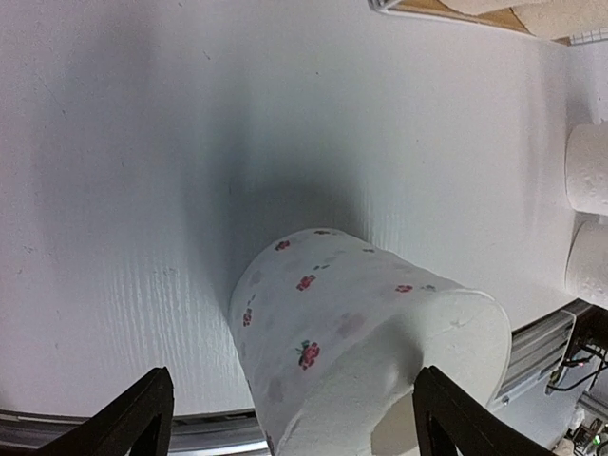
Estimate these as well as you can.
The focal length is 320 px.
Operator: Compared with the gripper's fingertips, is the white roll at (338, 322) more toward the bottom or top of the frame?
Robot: top
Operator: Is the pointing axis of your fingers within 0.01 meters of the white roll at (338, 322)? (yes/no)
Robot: no
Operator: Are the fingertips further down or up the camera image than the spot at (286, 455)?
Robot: up
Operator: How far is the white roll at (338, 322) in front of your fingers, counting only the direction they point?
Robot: approximately 0.014 meters
